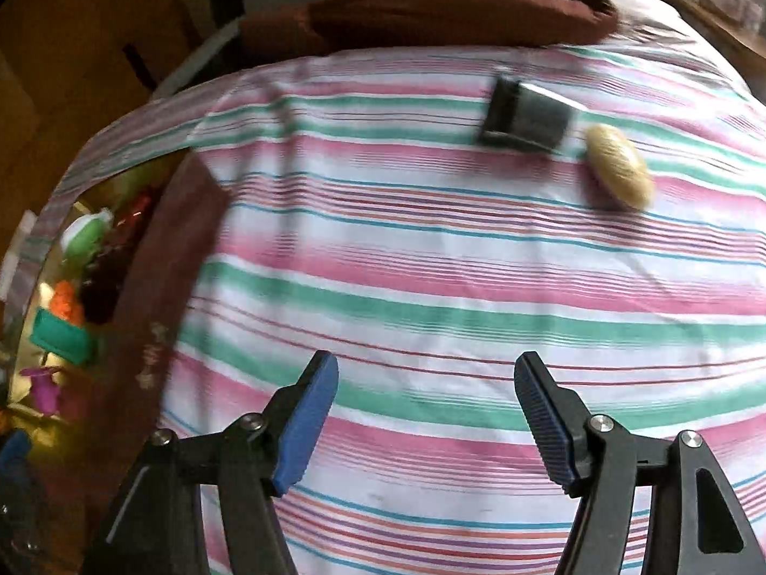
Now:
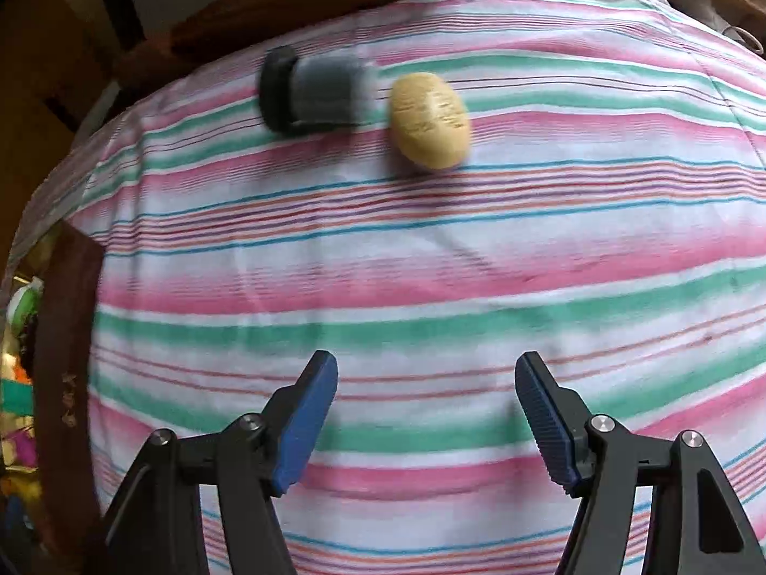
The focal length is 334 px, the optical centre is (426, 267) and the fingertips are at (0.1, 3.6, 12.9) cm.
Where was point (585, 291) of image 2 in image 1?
[718, 318]
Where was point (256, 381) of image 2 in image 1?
[479, 365]
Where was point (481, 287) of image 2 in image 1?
[660, 305]
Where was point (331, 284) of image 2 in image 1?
[555, 283]
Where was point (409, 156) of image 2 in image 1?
[616, 194]
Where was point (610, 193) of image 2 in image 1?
[729, 252]
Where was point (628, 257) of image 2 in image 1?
[740, 299]
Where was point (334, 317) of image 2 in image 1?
[560, 313]
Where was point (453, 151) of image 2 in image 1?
[646, 197]
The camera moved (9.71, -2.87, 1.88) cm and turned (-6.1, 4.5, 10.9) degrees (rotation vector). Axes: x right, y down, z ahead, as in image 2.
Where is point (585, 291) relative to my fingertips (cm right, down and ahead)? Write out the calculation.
Match in image 1: (718, 318)
Lens distortion: too large to triangulate
Depth ≈ 14.0 cm
Right of the camera ≈ 7.3 cm
Down from the camera ≈ 1.1 cm
Offset = (right, down, depth) - fingertips = (7.3, 1.1, 14.0) - (0.1, 3.6, 12.9) = (7.2, -2.5, 1.1) cm
Between the fingers? no
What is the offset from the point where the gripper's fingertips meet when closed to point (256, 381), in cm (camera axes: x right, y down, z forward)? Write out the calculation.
Match in image 1: (479, 365)
Lens distortion: too large to triangulate
Depth ≈ 13.6 cm
Right of the camera ≈ -8.0 cm
Down from the camera ≈ 5.4 cm
Offset = (right, down, depth) - fingertips = (-8.0, 5.4, 13.6) - (0.1, 3.6, 12.9) = (-8.1, 1.8, 0.7) cm
Between the fingers? no
